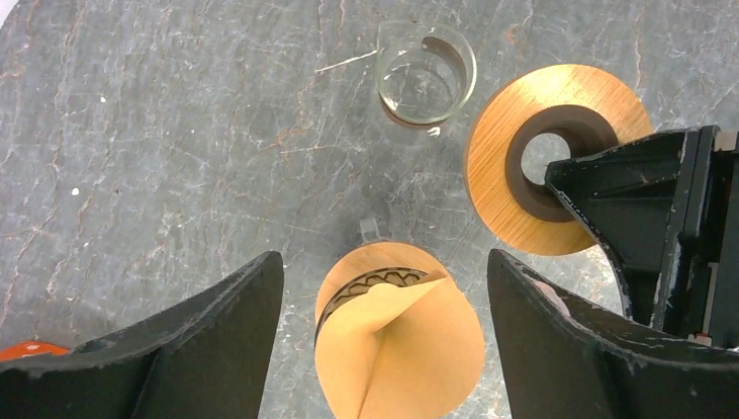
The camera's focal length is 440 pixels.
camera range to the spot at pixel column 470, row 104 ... 17.3 in
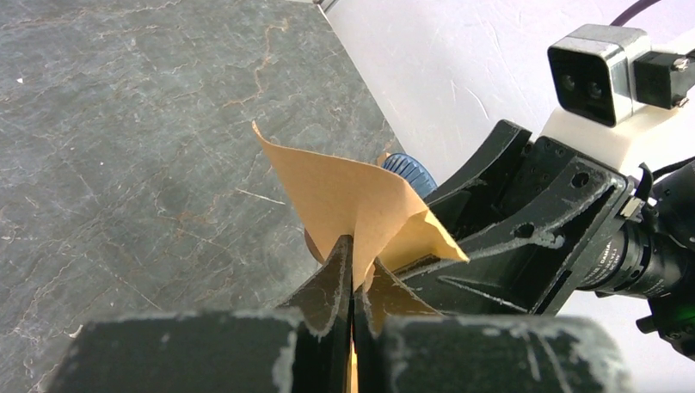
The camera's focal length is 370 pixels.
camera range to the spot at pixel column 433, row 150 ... 30.2 in
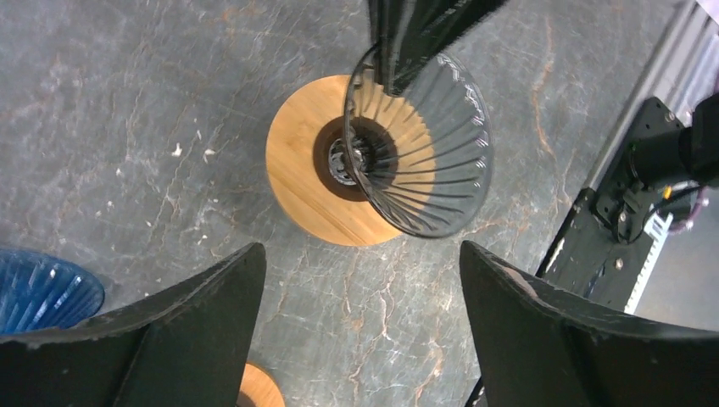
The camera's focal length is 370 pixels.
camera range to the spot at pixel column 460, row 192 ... 8.6 in
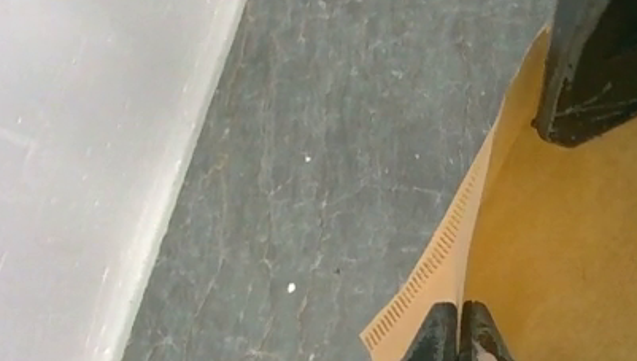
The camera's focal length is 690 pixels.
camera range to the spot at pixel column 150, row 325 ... 23.7 in
